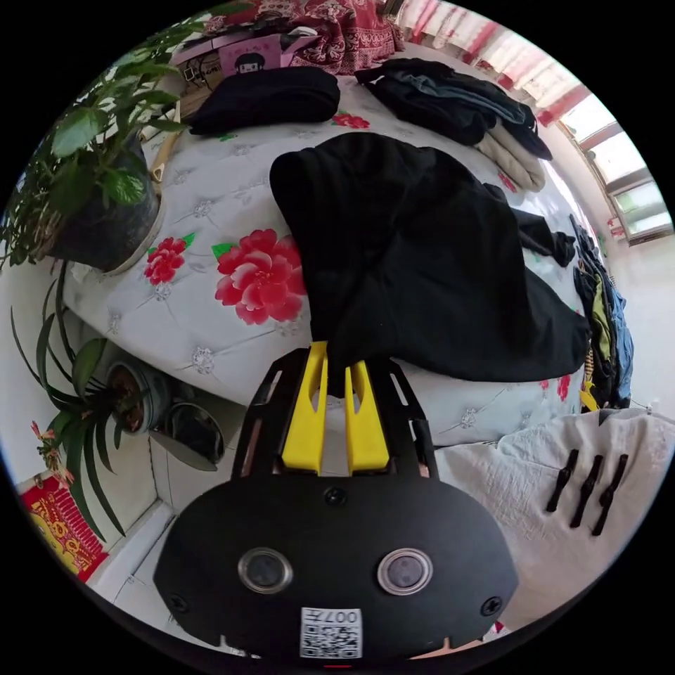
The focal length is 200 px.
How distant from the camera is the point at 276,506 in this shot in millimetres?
42

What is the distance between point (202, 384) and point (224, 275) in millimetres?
126

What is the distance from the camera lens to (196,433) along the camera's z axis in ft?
1.93

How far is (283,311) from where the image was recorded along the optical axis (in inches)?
7.87

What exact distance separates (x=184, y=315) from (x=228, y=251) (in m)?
0.09

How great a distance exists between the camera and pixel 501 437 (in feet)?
0.75

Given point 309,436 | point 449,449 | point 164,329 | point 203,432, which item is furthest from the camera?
point 203,432

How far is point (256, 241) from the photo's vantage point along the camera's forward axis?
20.1 cm

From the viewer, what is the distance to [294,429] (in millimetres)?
71

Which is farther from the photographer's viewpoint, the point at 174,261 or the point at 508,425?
the point at 508,425

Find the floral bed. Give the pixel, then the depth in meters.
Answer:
[204, 281], 0.188 meters

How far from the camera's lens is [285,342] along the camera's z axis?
198 millimetres

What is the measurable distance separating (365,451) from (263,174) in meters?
0.33

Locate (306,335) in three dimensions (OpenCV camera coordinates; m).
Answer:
(-0.034, -0.008, 0.202)

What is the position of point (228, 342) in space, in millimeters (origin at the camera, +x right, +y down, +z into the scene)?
(-117, -1, 189)

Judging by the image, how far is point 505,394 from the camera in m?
0.24

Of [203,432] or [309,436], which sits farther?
[203,432]

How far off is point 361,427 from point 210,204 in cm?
30.7
